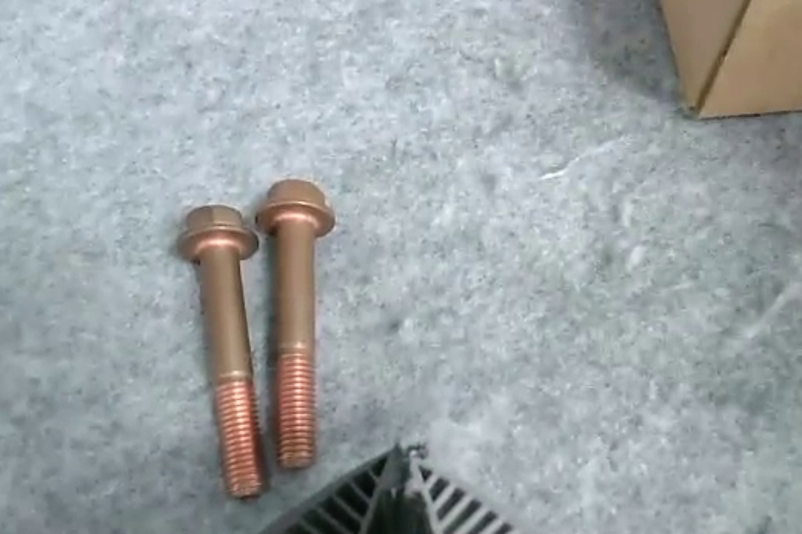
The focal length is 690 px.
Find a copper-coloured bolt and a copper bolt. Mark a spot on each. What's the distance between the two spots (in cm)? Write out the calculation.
Copper-coloured bolt: at (297, 216), depth ≈ 18.0 cm
Copper bolt: at (216, 242), depth ≈ 17.8 cm
Difference across the image ≈ 2.2 cm
Depth difference = 18.0 − 17.8 = 0.2 cm
Straight-line distance = √(difference across the image² + depth difference²) = √(2.2² + 0.2²) = 2.2 cm
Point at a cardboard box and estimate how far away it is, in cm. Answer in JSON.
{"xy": [756, 50], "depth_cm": 17.8}
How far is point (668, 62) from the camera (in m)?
0.21
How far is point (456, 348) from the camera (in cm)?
17.7
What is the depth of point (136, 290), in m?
0.18
